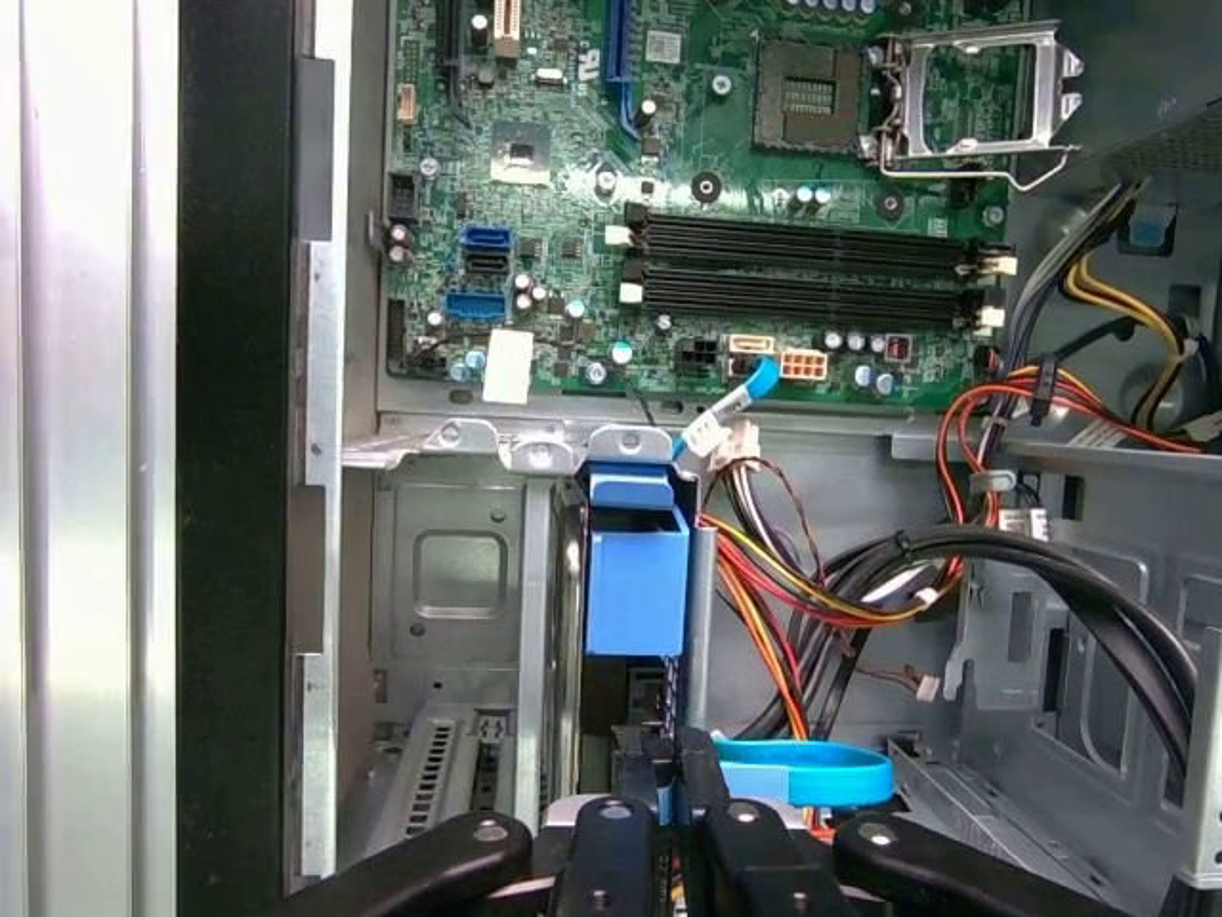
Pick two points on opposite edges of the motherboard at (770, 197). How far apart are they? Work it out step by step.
True span ≈ 24.4 cm
Endpoints: (389, 186), (1005, 205)
Span in the image = √((1005 − 389)² + (205 − 186)²) = 616 px
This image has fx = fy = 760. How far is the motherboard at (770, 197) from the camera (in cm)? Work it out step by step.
Depth = focal length × true span / span in the image = 760 × 24.4 / 616 = 30.1 cm
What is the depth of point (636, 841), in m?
0.099
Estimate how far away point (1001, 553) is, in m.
0.250
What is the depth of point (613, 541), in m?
0.157
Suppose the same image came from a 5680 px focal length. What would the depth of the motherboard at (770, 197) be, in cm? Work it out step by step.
Depth = focal length × true span / span in the image = 5680 × 24.4 / 616 = 225.0 cm
